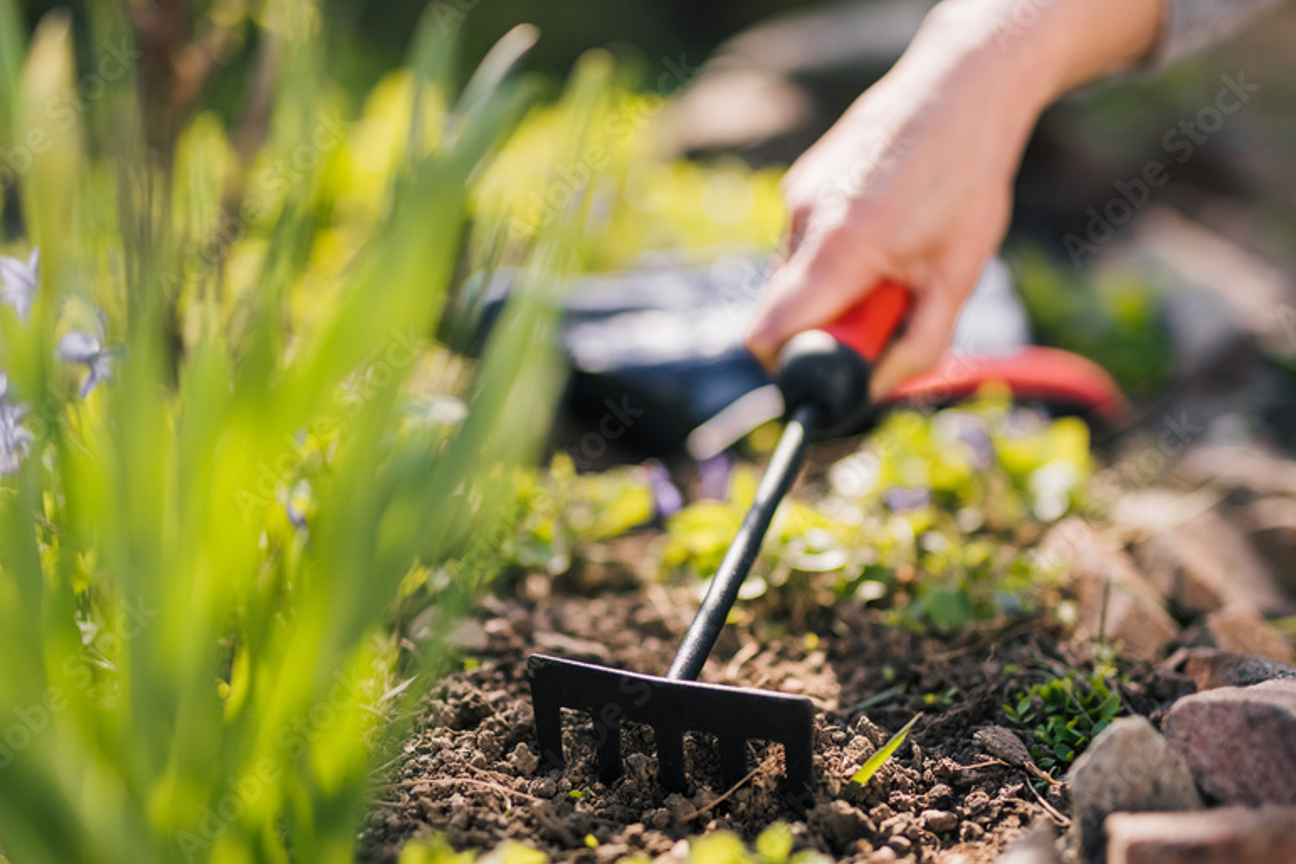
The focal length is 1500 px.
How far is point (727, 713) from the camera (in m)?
0.447
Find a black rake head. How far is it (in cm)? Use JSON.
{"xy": [669, 718], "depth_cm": 45.2}
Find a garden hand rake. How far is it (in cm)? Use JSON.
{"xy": [681, 693], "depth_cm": 45.1}
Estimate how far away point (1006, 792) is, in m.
0.466
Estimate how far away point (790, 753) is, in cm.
44.8
